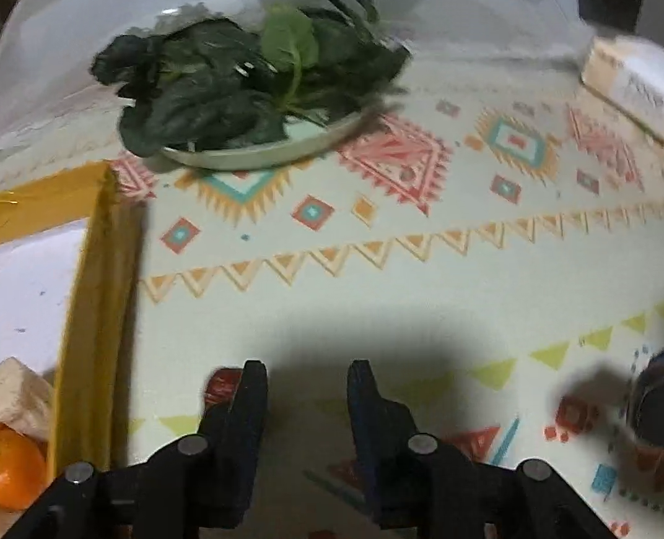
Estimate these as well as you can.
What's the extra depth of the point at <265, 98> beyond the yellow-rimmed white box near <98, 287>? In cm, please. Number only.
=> 7.0
